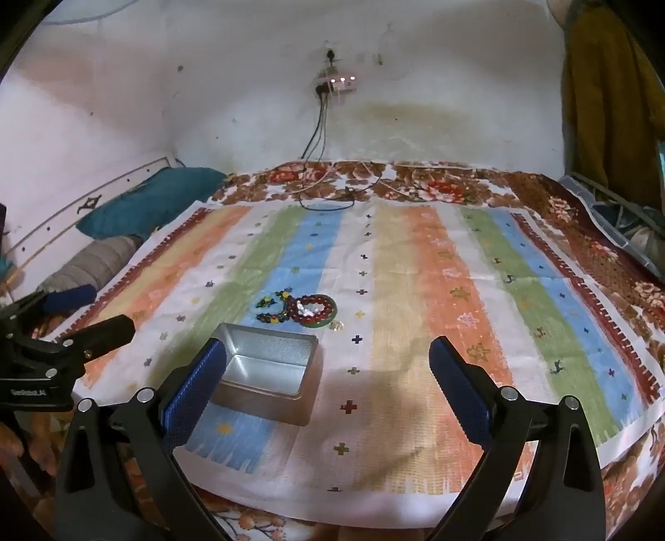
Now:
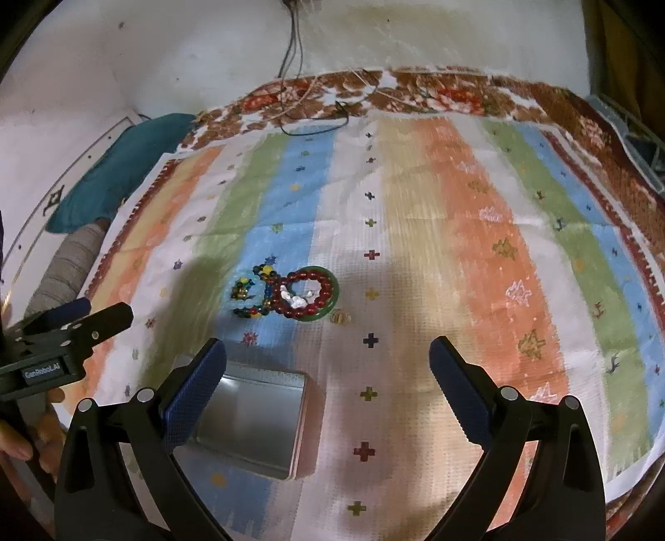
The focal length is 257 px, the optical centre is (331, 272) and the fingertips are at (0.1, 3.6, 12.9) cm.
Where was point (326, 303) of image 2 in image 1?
[327, 316]
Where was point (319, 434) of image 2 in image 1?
[315, 395]
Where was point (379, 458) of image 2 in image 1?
[360, 411]
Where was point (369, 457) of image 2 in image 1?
[353, 411]
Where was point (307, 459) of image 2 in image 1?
[304, 411]
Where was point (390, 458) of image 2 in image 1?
[369, 412]
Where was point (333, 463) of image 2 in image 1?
[324, 415]
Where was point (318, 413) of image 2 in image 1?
[316, 382]
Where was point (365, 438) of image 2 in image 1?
[350, 398]
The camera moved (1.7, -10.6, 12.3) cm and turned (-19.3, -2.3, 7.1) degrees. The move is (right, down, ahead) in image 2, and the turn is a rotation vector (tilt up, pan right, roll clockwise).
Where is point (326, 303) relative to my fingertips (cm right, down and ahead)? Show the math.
In image 1: (327, 316)
Lens distortion: small
Without the rotation = (327, 316) rotated by (19.3, 2.3, -7.1) degrees = (337, 228)
Parallax in y = 228 - 303 = -75 px
Pixels from centre = 228 - 272 = -44 px
Depth = (focal length · move down - pixels from centre · move ahead) / parallax = (257 · (-10.6) - (-44) · 12.3) / (-75) = (-2724.2 - (-541.2)) / (-75) = -2183 / (-75) = 29.1 cm
Right of the camera = (x - centre x) · depth / focal length = (326 - 331) · 29.1 / 257 = -0.6 cm
Down from the camera = (y - centre y) · depth / focal length = (303 - 272) · 29.1 / 257 = 3.5 cm
Offset = (right, down, depth) - fingertips = (-0.6, 3.5, 29.1) - (0.1, 3.6, 12.9) = (-0.7, -0.1, 16.2) cm
Between the fingers? no
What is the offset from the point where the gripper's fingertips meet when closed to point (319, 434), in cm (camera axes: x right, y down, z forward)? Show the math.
In image 1: (315, 395)
Lens distortion: too large to triangulate
Estimated depth ≈ 20.7 cm
Right of the camera ≈ -1.1 cm
Down from the camera ≈ 15.3 cm
Offset = (right, down, depth) - fingertips = (-1.1, 15.3, 20.7) - (0.1, 3.6, 12.9) = (-1.2, 11.7, 7.8) cm
Between the fingers? no
